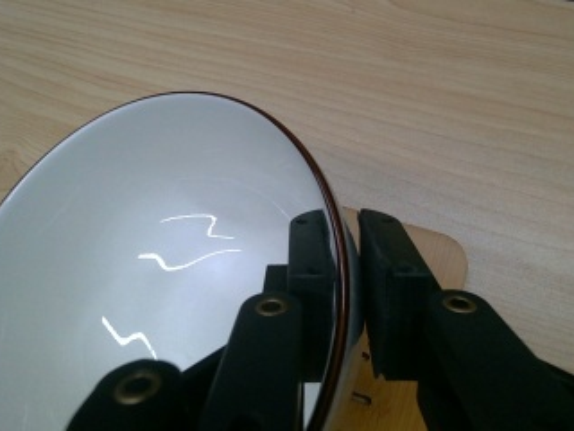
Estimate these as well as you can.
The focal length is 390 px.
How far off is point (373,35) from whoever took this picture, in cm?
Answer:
21.0 cm.
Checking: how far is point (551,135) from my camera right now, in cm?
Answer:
17.1 cm.
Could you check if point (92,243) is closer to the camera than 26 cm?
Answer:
Yes.
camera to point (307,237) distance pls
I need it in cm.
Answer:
8.9 cm.
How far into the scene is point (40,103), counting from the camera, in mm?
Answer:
243 mm.
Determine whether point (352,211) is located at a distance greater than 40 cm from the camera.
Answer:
No.
